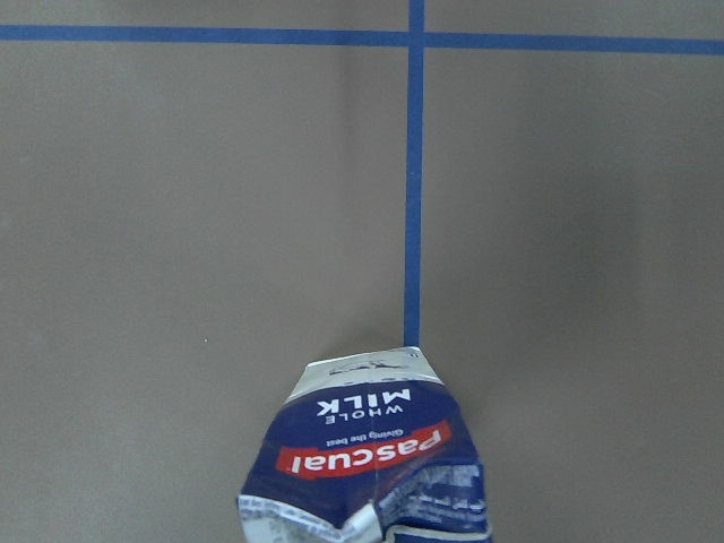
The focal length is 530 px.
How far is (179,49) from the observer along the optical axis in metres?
0.337

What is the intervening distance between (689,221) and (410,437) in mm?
270

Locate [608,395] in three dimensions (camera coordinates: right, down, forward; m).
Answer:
(0.157, 0.077, 0.337)

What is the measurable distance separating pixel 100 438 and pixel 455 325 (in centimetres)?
23.7

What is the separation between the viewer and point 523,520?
33.6 cm

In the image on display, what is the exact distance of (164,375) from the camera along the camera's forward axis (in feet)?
1.099

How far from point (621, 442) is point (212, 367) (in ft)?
0.874

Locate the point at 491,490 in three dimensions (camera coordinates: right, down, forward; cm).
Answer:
(8.2, 13.8, 33.6)

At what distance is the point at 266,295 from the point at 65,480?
0.174 metres

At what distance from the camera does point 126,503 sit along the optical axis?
13.15 inches

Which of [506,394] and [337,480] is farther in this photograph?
[506,394]

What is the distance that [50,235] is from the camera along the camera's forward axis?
33.5 cm

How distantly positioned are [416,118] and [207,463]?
0.845ft

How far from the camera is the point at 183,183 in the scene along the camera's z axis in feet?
1.103

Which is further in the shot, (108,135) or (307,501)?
(108,135)

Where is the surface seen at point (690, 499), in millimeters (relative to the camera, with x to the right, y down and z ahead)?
(211, 145, 337)

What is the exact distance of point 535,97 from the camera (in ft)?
1.110

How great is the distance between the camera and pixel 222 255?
13.22 inches

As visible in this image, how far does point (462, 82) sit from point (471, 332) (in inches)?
6.32

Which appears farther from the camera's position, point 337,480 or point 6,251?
point 6,251

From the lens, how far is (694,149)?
0.339 meters
